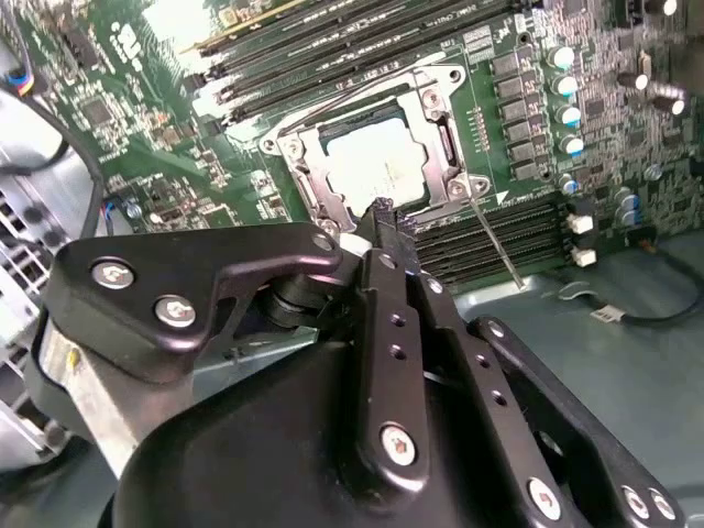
What's the distance from my viewpoint to pixel x=112, y=109 (centimetres)?

21.3

Does pixel x=679, y=184 appear closer to the camera than pixel x=70, y=190 in this picture?

yes

depth from camera for pixel x=656, y=238
(in centimetres)

23.0

